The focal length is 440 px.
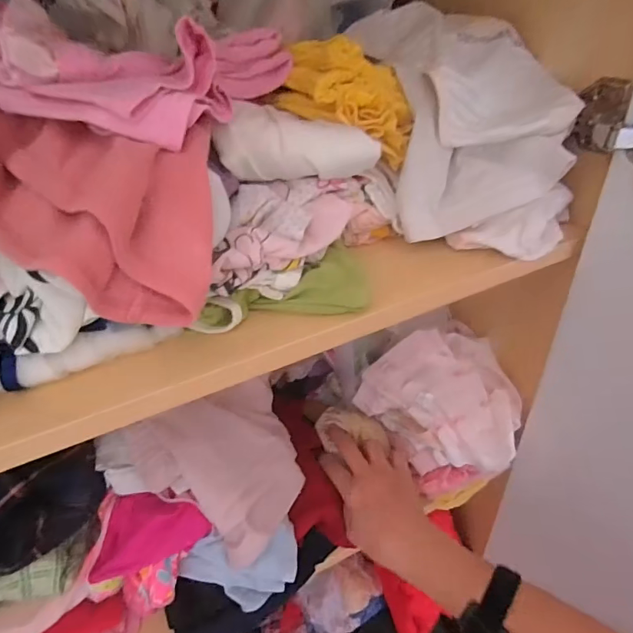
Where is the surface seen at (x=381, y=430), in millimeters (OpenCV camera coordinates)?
(82, 144, 548)

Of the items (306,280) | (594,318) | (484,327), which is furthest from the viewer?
(484,327)

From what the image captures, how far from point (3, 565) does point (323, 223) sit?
40.4cm

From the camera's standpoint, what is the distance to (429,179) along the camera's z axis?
0.34 metres

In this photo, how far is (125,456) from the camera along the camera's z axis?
428mm

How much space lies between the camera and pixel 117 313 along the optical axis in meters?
0.23

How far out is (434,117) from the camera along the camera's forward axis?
33.6cm

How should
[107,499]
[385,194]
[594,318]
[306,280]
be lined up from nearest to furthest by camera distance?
[306,280] < [385,194] < [107,499] < [594,318]

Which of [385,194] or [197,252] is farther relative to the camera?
[385,194]

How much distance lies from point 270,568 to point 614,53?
54.0 cm

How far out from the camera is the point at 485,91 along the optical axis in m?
0.34

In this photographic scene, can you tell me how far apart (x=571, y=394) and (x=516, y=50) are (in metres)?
0.37

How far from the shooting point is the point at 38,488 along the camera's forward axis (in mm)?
403

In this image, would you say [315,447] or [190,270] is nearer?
[190,270]

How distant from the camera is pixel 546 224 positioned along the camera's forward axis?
0.35m

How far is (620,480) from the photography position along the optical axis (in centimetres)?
46.1

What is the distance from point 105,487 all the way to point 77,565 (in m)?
0.07

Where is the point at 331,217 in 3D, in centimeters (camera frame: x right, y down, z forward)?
(1.1, -7.4, 32.5)

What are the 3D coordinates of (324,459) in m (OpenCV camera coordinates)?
(0.010, 0.173, 0.529)

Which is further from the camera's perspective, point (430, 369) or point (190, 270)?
point (430, 369)

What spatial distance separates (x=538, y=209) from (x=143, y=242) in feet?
0.97

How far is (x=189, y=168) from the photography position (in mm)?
251

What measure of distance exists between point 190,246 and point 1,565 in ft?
1.16
